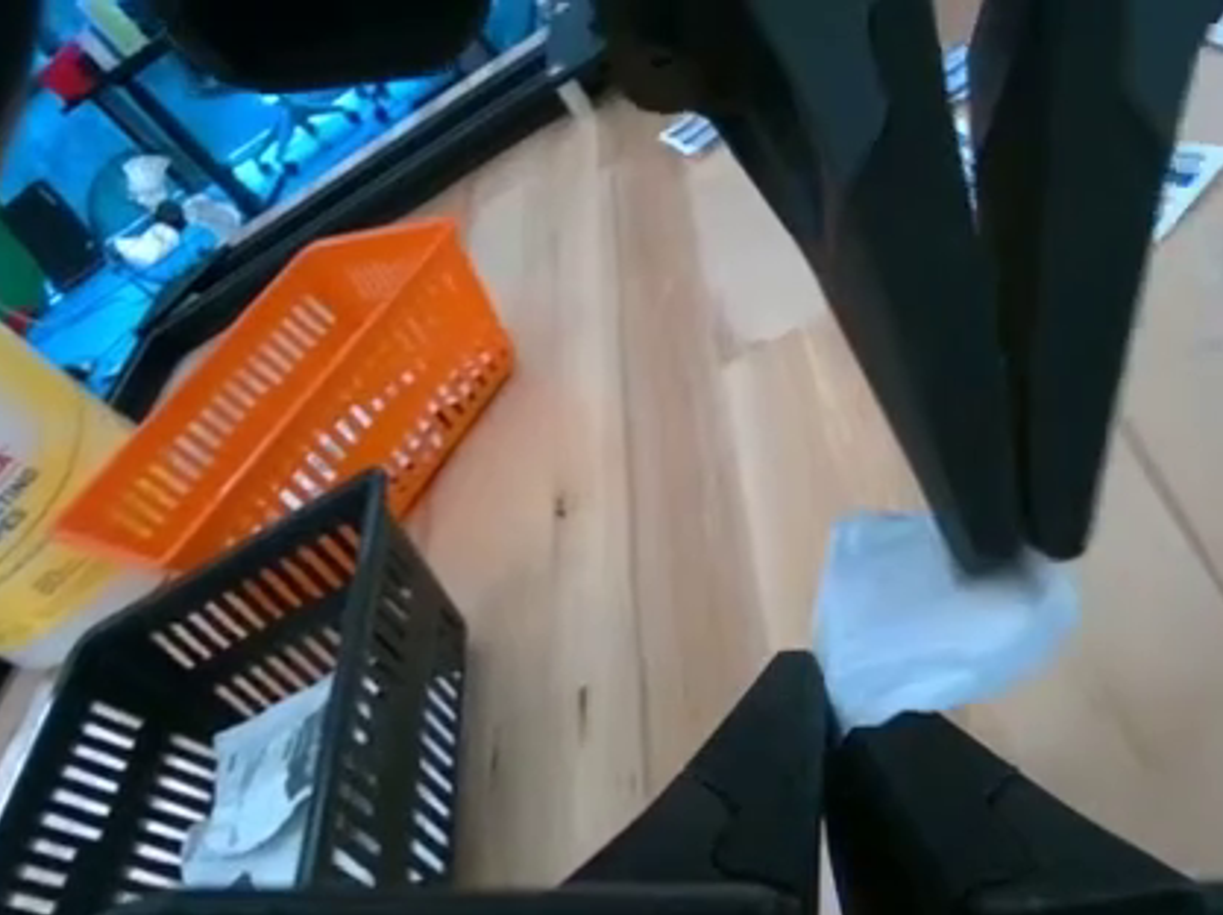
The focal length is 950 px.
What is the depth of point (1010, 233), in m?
0.091
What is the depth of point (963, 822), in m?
0.067
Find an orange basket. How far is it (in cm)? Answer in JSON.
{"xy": [350, 379], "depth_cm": 30.2}
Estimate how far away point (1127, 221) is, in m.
0.088
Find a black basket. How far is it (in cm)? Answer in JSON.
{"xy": [159, 673], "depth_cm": 27.3}
